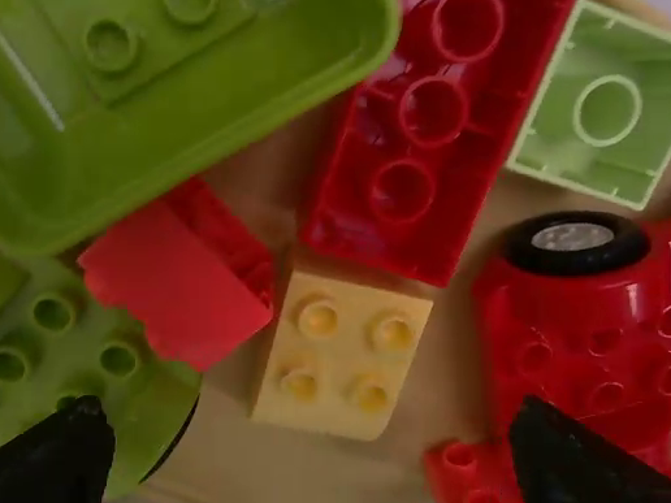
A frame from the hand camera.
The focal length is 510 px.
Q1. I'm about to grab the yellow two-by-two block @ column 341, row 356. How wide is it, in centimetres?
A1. 3.3 cm

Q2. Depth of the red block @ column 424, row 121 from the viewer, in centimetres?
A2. 9.8 cm

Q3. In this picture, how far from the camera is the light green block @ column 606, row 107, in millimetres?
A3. 99 mm

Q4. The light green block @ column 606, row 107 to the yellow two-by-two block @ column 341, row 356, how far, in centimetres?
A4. 7.6 cm

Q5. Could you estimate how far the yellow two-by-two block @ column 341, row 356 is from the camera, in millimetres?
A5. 118 mm

